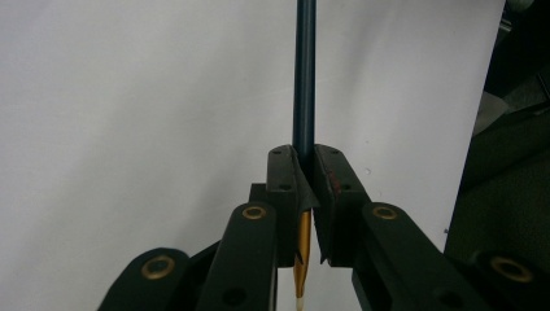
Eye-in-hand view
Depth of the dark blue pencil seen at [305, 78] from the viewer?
roughly 91 mm

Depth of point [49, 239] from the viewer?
roughly 140 mm

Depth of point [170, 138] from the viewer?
roughly 158 mm

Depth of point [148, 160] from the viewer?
roughly 154 mm

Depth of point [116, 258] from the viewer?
roughly 142 mm

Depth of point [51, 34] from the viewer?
roughly 163 mm

